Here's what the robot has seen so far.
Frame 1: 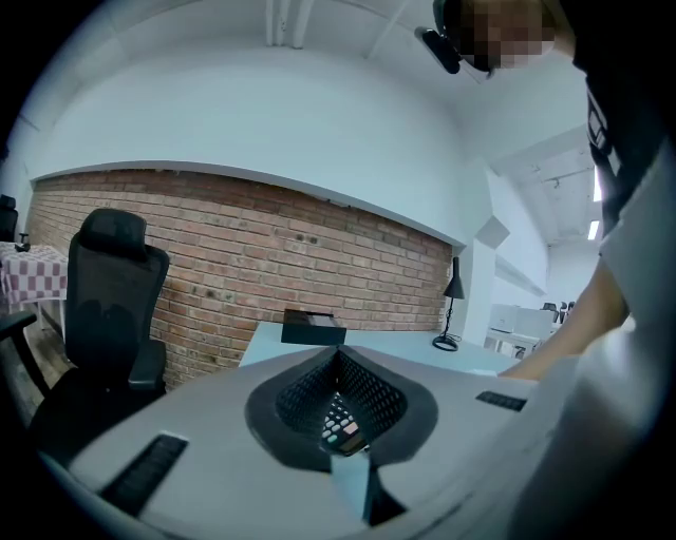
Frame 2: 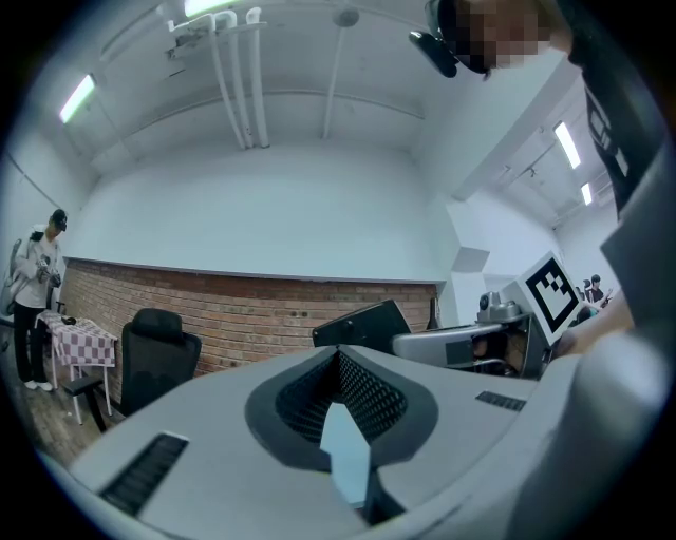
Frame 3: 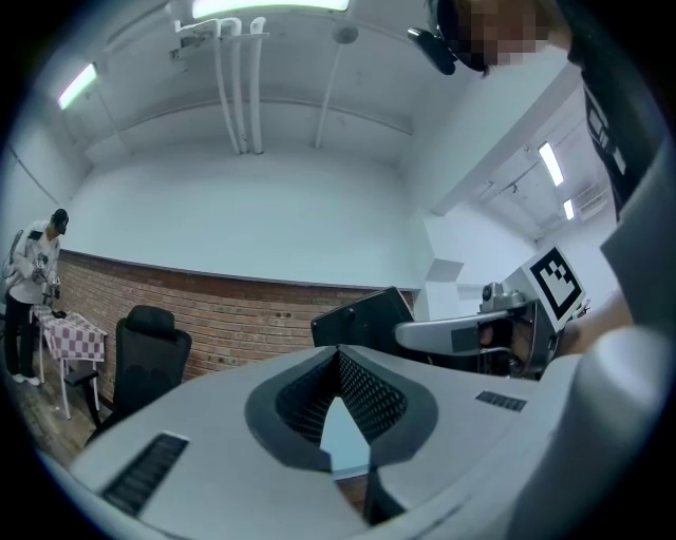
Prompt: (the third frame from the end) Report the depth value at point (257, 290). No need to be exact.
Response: Roughly 69 cm from the viewpoint.

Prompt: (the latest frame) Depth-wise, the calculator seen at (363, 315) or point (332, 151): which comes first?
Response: Looks like the calculator seen at (363, 315).

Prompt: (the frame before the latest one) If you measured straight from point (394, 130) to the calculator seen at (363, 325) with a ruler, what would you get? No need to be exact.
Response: About 214 cm apart.

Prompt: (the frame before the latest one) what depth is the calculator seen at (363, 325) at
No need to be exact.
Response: Its depth is about 17 cm.

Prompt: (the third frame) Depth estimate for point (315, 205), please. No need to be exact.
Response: 127 cm from the camera.

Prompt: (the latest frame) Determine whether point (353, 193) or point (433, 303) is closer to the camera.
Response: Point (433, 303) is closer.

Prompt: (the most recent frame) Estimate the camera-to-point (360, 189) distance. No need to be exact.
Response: Its depth is about 148 cm.

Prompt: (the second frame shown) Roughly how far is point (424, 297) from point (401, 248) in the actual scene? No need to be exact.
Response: Looks like 43 cm.

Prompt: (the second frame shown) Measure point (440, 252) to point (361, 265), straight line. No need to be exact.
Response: 68 cm or so.

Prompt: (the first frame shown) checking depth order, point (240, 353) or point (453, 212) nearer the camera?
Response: Should be point (240, 353).

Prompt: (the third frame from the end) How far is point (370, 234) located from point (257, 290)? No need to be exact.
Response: It's about 65 cm.

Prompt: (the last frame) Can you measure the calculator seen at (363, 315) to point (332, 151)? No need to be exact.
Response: My estimate is 204 cm.

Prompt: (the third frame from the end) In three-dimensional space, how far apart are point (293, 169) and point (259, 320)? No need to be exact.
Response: Roughly 71 cm.

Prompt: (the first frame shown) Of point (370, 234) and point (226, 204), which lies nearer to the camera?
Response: Point (226, 204) is nearer the lens.

